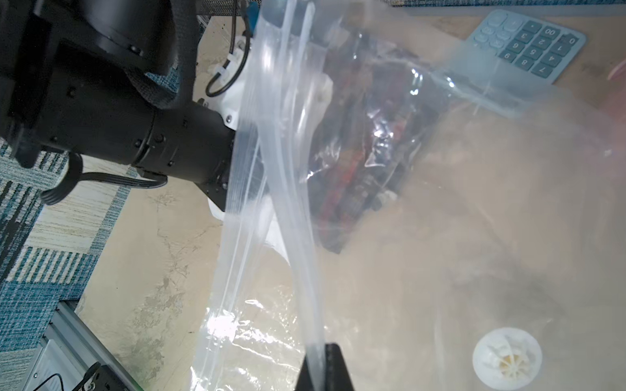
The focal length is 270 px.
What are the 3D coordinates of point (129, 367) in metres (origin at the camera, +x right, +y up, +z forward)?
(-0.330, -0.290, 0.486)

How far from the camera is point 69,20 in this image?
13.4 cm

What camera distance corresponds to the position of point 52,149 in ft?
0.530

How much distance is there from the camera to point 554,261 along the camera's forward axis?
28.2cm

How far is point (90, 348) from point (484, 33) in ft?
2.791

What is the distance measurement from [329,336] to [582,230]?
308 millimetres

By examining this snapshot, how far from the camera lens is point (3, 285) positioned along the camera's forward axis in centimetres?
54.4

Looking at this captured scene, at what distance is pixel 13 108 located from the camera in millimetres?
142

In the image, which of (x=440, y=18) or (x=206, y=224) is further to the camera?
(x=206, y=224)

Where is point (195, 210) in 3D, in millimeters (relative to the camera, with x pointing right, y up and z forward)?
(-226, -28, 531)

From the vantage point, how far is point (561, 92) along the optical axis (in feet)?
1.037

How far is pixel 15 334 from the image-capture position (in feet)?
1.885

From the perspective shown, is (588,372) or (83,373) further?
(83,373)

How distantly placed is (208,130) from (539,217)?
0.352 meters

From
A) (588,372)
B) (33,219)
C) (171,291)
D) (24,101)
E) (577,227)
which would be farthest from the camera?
(33,219)

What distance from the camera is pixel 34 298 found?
589 millimetres

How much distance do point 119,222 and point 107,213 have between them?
8.1 centimetres

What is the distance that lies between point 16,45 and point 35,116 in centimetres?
3.2

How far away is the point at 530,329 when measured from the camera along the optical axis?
0.273 m

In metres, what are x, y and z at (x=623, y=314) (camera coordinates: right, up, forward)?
(0.303, -0.109, 0.250)

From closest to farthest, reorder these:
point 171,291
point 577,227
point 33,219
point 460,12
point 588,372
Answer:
point 588,372, point 577,227, point 460,12, point 171,291, point 33,219

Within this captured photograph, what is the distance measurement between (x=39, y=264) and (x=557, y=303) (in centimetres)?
88.6

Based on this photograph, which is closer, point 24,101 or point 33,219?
point 24,101
